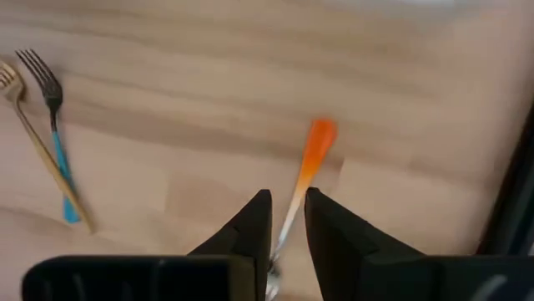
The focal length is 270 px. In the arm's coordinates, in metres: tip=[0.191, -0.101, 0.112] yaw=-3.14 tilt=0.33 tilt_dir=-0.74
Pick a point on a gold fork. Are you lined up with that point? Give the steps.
Gold fork: at (12, 84)
Going straight down, the gripper lands at: (313, 154)
Offset right in the image ~ -0.312 m
Offset up in the image ~ 0.062 m
Image right, in the arm's axes = (cos(yaw), sin(yaw)) = (cos(-3.14), sin(-3.14)) = (-1.000, -0.002)
Image up, in the arm's axes = (-sin(yaw), cos(yaw)) = (0.002, -1.000)
Move = offset right * image right + offset up * image up = -0.312 * (-1.000, -0.002) + 0.062 * (0.002, -1.000) = (0.312, -0.061) m
Target = tip + move = (0.191, -0.101) + (0.312, -0.061) = (0.503, -0.162) m
Distance to move = sqrt(0.312**2 + (-0.061)**2) = 0.318 m
Lined up (within 0.02 m)? 0.318 >= 0.02, so no
